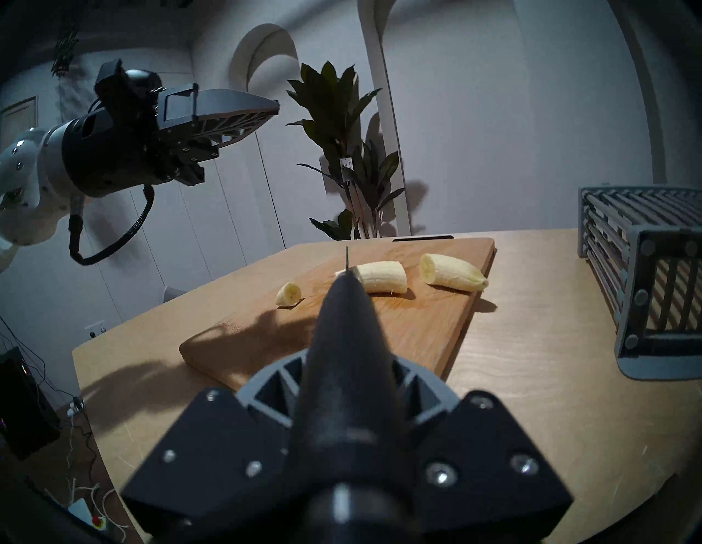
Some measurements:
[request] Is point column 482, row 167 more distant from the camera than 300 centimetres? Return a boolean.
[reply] false
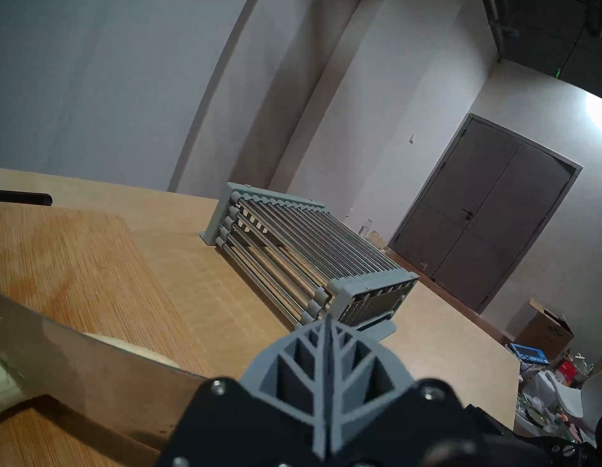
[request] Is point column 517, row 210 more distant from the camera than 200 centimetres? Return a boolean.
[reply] true
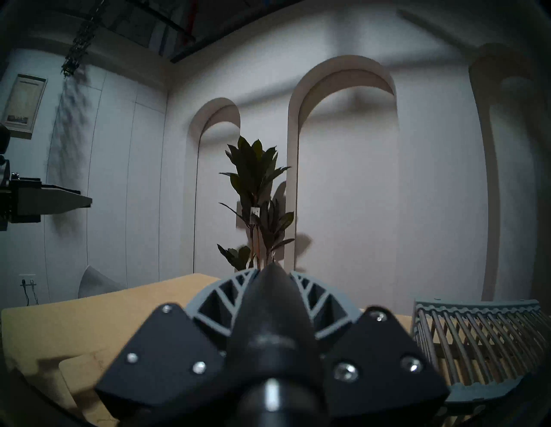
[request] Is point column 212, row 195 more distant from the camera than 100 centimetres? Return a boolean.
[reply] true
